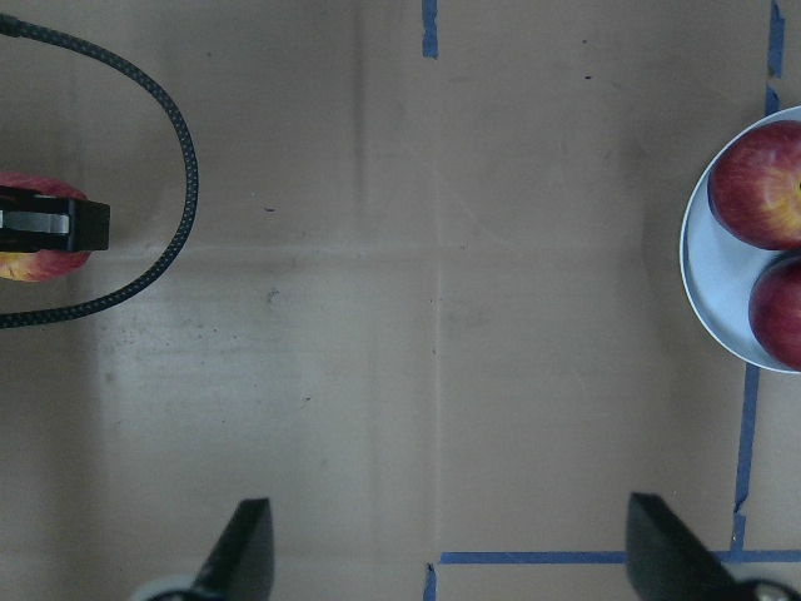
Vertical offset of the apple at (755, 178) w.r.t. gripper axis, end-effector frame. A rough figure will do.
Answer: Up by 11 centimetres
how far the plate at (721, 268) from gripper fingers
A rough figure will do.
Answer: 33 centimetres
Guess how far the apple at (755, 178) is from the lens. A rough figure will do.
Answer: 34 centimetres
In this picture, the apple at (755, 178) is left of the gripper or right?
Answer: Right
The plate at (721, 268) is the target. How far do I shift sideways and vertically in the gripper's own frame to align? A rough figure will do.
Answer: Right by 21 centimetres, up by 6 centimetres
